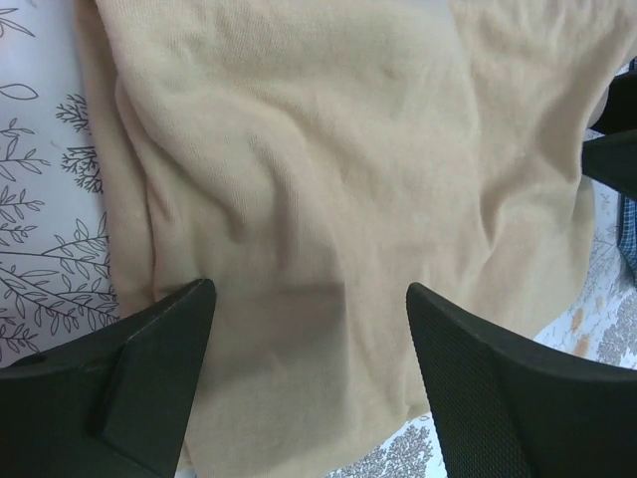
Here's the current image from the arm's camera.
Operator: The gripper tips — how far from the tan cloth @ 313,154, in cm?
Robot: Approximately 5.7 cm
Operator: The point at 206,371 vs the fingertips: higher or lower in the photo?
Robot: Lower
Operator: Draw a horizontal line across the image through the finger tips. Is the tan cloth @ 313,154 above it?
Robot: Yes
